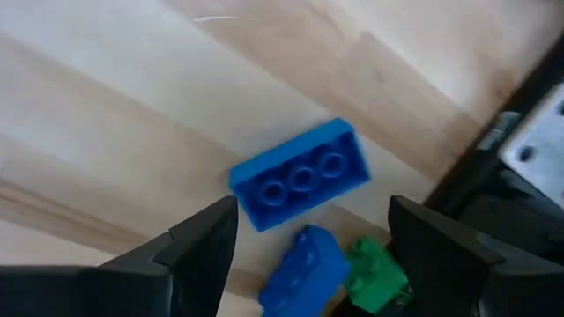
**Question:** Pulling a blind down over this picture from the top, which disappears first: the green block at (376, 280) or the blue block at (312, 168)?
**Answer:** The blue block

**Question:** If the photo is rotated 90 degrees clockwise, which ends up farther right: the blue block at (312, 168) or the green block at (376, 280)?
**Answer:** The blue block

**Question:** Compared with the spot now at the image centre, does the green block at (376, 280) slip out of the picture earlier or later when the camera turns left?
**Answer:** Earlier

